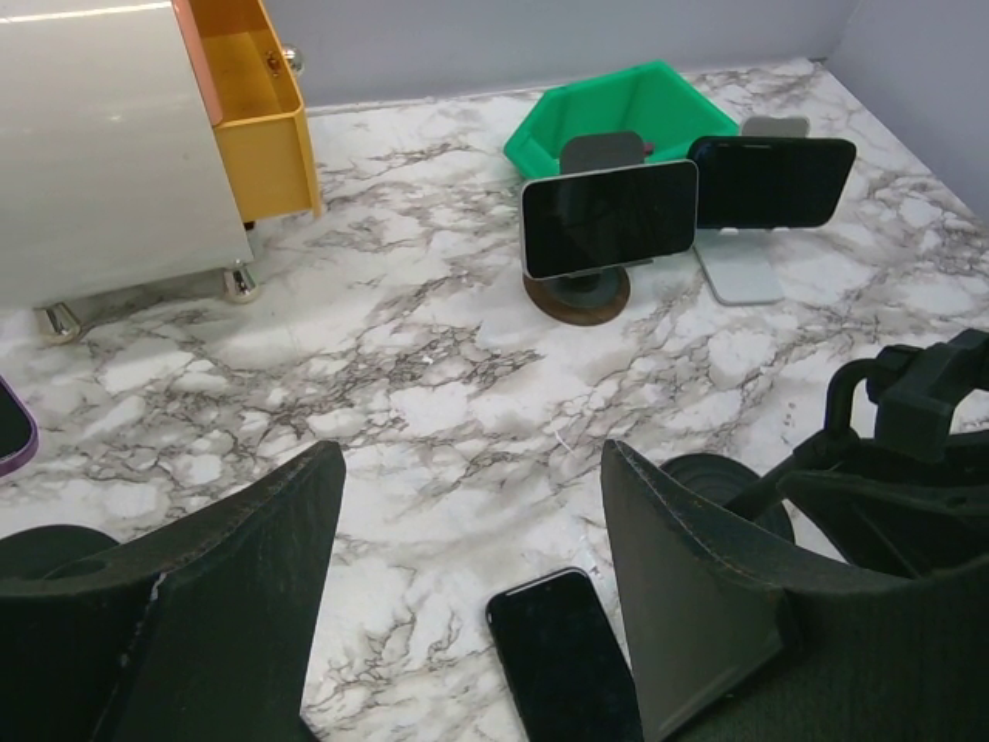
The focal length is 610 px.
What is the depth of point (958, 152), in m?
0.693
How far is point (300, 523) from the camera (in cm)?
11.6
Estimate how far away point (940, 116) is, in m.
0.704
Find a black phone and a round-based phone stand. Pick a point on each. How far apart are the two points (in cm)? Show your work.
Black phone: pixel (761, 181), depth ≈ 50.1 cm
Round-based phone stand: pixel (592, 300), depth ≈ 51.2 cm
Gap across the image ≈ 17.0 cm
Depth gap = 51.2 − 50.1 = 1.1 cm
Straight-line distance = √(gap across the image² + depth gap²) = √(17.0² + 1.1²) = 17.0 cm
